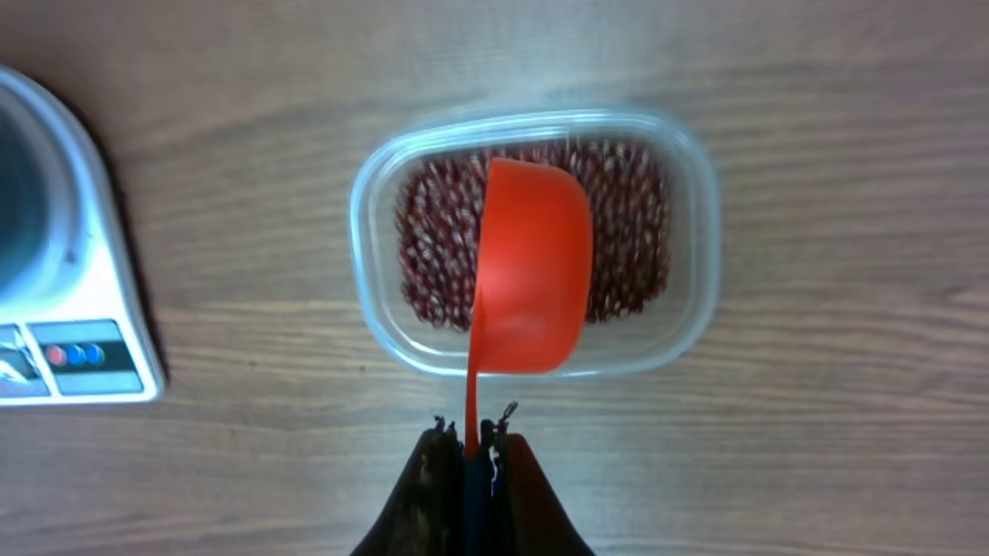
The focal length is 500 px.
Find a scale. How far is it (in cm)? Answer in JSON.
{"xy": [78, 348], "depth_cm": 32.4}
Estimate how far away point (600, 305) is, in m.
0.256
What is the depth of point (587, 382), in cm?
30.3
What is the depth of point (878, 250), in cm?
26.4
